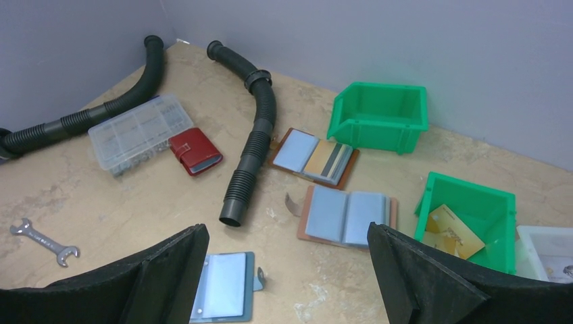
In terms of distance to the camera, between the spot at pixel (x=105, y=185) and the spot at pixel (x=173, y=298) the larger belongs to the spot at pixel (x=105, y=185).
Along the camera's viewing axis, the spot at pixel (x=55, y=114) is 75.3 centimeters out.
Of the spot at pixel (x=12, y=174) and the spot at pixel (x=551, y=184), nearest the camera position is the spot at pixel (x=551, y=184).
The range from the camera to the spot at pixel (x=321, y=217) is 49.9 centimeters.
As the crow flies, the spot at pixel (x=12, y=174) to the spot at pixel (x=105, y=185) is 24.2 centimeters.
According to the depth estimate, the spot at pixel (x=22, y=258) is 52.1 centimeters from the camera.
